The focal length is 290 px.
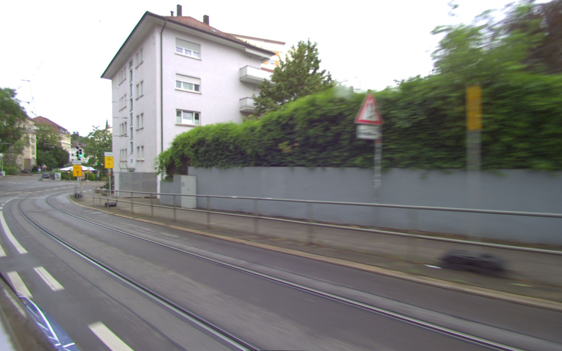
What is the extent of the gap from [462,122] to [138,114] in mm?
26819

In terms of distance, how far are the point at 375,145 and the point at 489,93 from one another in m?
2.49

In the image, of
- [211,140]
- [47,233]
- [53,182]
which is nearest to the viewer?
[47,233]

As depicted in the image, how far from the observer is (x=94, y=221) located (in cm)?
1139

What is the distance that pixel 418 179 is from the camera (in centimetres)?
679

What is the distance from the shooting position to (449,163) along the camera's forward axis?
21.0 feet

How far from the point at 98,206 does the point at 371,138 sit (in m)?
17.2

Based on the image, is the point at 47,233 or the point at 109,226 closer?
the point at 47,233

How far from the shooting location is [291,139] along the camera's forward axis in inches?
366

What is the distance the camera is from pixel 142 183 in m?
22.3

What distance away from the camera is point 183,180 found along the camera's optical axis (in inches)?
518

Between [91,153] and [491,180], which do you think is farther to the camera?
[91,153]

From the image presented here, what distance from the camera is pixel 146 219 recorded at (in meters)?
11.4

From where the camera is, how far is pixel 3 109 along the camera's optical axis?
139 feet

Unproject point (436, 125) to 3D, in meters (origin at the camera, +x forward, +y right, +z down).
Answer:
(6.53, 3.57, -1.07)

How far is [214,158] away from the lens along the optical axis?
12023 mm

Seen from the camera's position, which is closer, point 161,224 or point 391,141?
point 391,141

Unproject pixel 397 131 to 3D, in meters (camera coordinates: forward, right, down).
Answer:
(7.10, 2.94, -1.03)

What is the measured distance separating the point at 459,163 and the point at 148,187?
841 inches

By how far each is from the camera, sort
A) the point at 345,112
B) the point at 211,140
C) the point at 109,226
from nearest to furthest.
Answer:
1. the point at 345,112
2. the point at 109,226
3. the point at 211,140

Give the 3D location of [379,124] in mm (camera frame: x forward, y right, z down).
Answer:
(7116, 2507, -1179)

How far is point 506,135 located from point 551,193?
1.26 metres

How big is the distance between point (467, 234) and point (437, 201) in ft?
2.81
